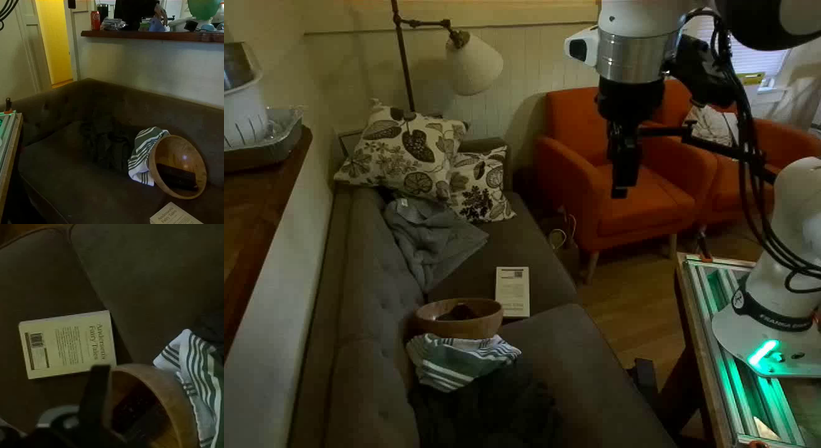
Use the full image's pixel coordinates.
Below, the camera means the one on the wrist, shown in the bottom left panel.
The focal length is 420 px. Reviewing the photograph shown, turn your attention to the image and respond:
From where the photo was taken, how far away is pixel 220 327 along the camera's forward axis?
766 mm

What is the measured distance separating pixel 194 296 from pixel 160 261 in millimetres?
98

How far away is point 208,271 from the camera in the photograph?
2.645 ft

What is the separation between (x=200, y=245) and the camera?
31.47 inches

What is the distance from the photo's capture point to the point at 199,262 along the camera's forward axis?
80.7cm

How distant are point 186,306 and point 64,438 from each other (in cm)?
75.2

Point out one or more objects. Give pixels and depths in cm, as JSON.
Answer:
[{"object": "pale book", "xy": [68, 345], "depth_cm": 94.2}, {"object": "bowl", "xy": [175, 401], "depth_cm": 75.7}]

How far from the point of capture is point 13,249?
3.074 feet

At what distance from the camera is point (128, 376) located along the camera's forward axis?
2.952 feet

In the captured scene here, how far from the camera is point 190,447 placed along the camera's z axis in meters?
0.762

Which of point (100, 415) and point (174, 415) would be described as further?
point (174, 415)

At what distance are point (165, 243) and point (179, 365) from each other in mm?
243

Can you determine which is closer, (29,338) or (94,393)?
(94,393)

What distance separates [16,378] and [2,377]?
3.5cm

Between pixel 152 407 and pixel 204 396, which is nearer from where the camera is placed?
pixel 204 396

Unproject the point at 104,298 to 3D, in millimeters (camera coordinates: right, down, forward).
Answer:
(-13, -79, 898)

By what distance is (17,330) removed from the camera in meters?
0.967

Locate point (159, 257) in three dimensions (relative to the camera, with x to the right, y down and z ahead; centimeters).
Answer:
(9.4, -15.7, 83.1)
